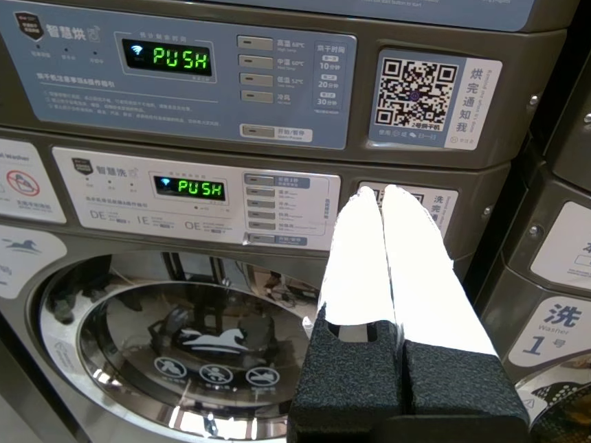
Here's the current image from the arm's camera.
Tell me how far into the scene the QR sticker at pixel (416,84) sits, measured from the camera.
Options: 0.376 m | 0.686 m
0.376 m
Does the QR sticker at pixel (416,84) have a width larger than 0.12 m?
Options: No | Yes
No
